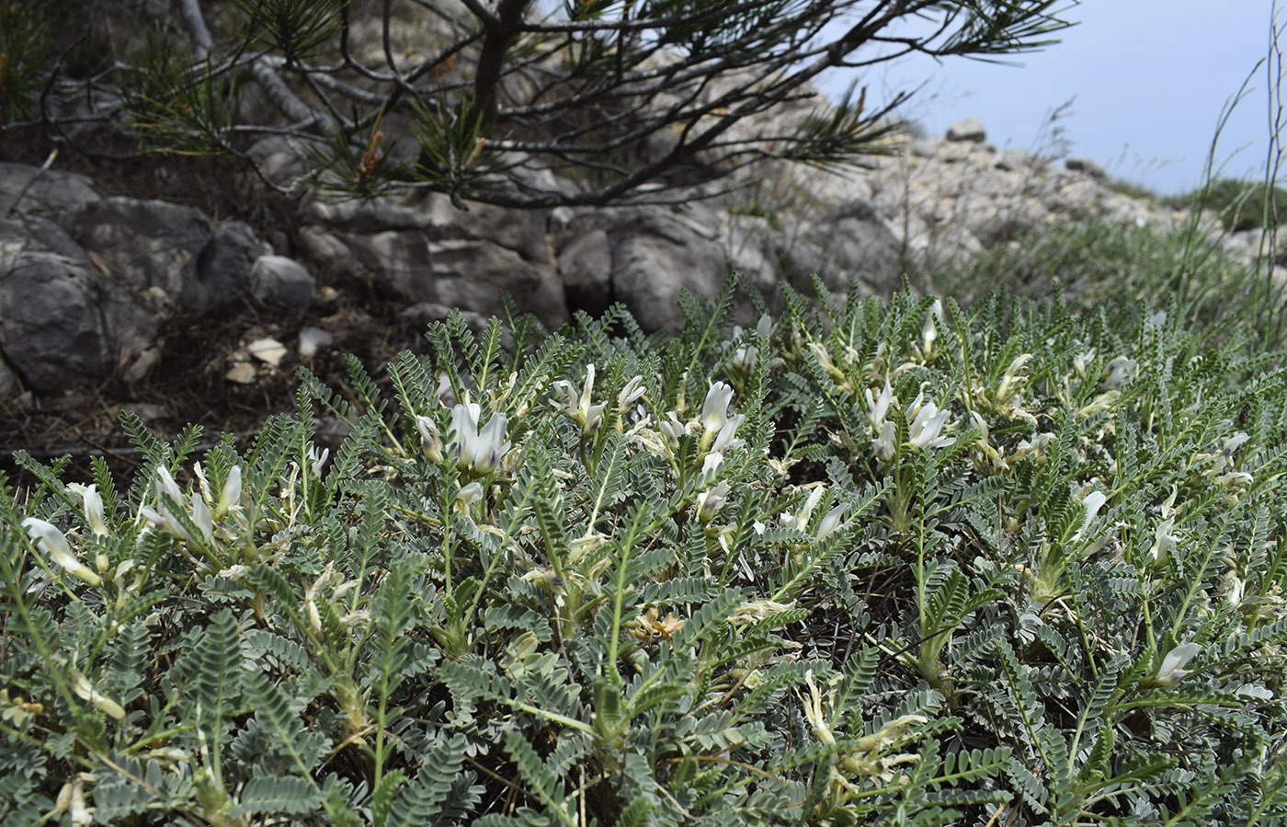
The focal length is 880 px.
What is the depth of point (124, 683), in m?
0.227
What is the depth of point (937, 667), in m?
0.282
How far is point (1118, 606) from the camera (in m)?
0.308
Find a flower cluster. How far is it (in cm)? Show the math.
Location: (192, 505)
Opposite edges: (139, 515), (241, 494)
Size in pixels = sqrt((241 - 139)^2 + (515 - 494)^2) = 104 px
Actual size ≈ 3.1 cm
Depth = focal length * actual size / size in pixels = 880 * 3.1 / 104 = 26.2 cm
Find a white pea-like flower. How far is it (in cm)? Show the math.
Location: (58, 549)
Opposite edges: (25, 520), (96, 585)
Size in pixels = sqrt((96 - 25)^2 + (585 - 520)^2) = 96 px
Actual size ≈ 2.8 cm
Depth = focal length * actual size / size in pixels = 880 * 2.8 / 96 = 25.7 cm
